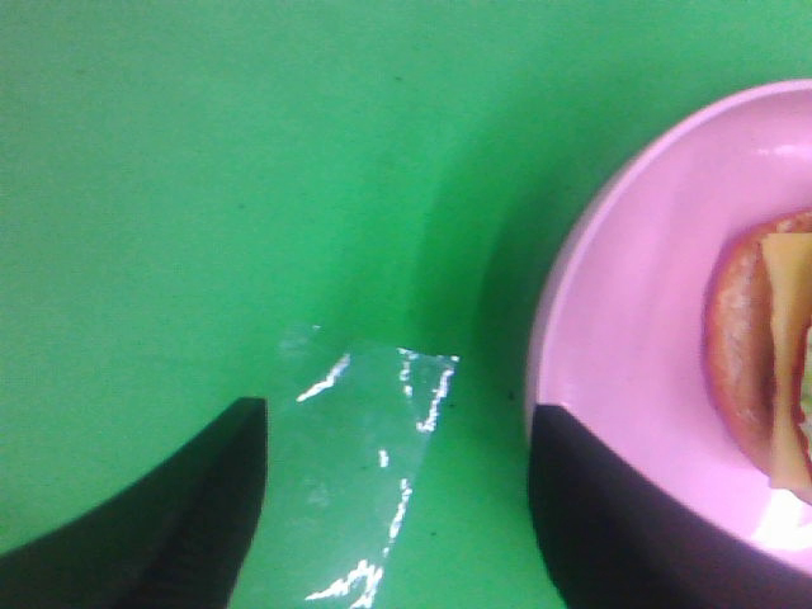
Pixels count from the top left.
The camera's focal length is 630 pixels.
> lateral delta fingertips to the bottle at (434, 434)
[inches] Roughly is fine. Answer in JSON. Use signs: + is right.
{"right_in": null}
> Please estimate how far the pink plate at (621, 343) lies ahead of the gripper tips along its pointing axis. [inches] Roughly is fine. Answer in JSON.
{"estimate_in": 4}
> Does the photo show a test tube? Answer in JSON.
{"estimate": false}
